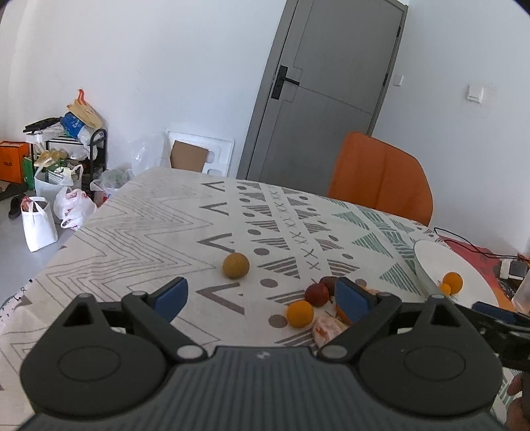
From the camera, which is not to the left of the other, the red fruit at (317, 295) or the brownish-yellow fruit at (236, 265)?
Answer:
The red fruit.
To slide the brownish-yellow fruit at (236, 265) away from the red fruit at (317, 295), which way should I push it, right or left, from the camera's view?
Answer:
Left.
